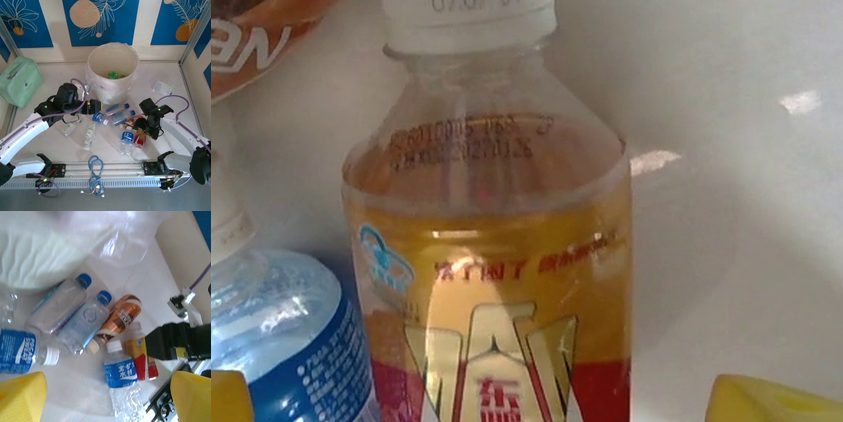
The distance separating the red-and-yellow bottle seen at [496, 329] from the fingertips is 0.012 metres.
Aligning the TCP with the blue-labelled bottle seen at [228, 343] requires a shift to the left.
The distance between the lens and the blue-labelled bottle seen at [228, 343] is 0.124 metres.
